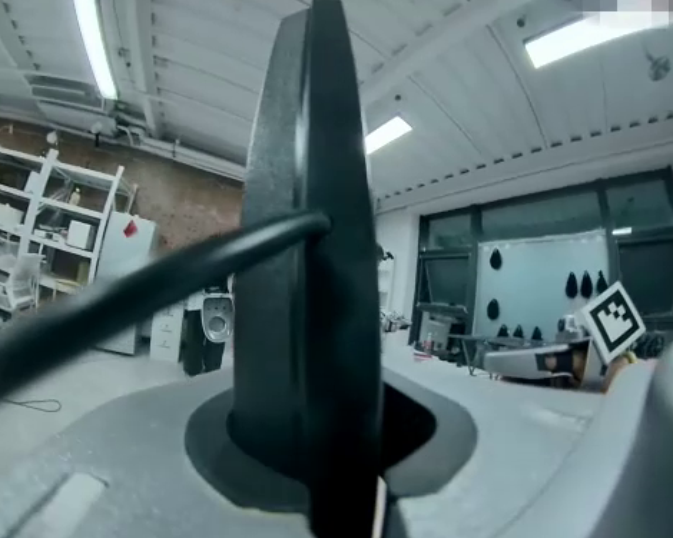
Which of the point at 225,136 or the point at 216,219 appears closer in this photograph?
the point at 225,136

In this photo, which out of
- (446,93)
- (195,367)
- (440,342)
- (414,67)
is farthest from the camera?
(440,342)

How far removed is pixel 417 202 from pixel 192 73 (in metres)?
3.32

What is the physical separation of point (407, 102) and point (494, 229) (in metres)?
2.09

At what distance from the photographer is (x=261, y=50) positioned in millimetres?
1160

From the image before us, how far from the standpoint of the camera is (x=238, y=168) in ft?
8.32

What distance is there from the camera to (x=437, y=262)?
10.761 ft

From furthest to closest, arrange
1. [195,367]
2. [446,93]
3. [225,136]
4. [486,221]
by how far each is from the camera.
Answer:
1. [486,221]
2. [225,136]
3. [195,367]
4. [446,93]

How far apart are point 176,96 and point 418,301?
4316mm

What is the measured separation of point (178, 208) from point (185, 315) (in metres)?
1.46

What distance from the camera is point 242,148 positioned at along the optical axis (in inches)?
103.02

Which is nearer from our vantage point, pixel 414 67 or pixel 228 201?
pixel 414 67

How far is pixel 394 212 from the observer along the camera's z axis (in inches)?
143.80

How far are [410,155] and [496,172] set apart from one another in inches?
43.88

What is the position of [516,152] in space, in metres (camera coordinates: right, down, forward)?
(2.108, -1.287, 1.878)

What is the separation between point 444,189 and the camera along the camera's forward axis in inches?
109.11

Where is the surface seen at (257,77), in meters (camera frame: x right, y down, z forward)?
(-0.718, -1.722, 1.446)

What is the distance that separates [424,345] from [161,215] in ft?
13.90

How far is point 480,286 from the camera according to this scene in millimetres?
2668

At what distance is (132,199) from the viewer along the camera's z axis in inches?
80.99

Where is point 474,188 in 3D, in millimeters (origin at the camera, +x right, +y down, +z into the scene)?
(1799, -1005, 2412)

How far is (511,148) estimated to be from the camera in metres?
1.84

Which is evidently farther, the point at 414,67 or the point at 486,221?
the point at 486,221
